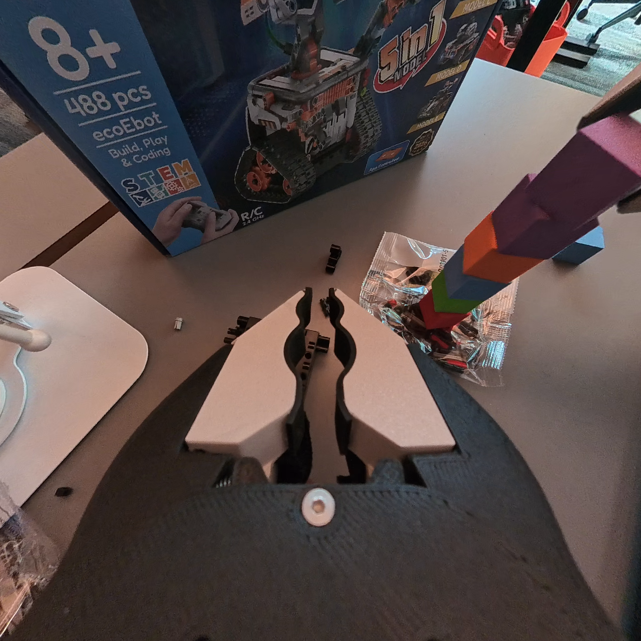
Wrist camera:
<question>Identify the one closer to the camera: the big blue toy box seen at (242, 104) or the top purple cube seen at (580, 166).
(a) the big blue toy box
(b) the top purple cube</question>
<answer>b</answer>
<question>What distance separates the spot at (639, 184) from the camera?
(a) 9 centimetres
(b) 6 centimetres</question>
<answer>a</answer>
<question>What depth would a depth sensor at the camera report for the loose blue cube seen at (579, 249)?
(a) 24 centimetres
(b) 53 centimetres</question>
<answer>a</answer>
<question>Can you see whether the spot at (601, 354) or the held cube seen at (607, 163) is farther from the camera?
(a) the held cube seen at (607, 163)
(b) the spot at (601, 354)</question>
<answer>b</answer>
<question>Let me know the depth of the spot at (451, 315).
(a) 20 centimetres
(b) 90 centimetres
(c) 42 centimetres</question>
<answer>a</answer>
